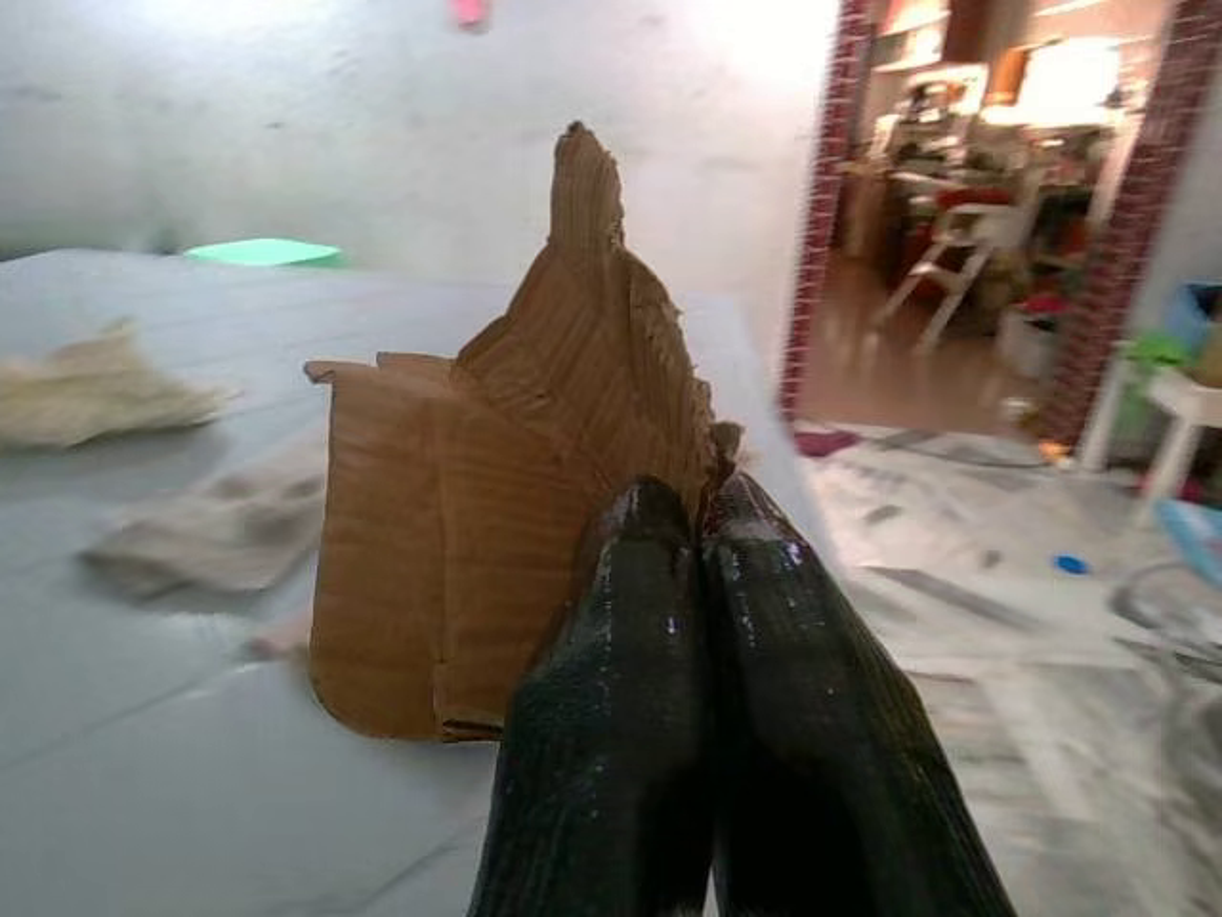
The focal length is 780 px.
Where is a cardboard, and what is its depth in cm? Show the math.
Pixel: (478, 459)
Opposite edges: (311, 631), (671, 305)
Size in pixels = √((671 - 311)² + (631 - 305)²) = 486 px
True size ≈ 8.5 cm
Distance = focal length × true size / size in pixels = 780 × 8.5 / 486 = 13.6 cm
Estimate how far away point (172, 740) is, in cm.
23.3
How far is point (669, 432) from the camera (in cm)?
11.9
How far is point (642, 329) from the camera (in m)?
0.128
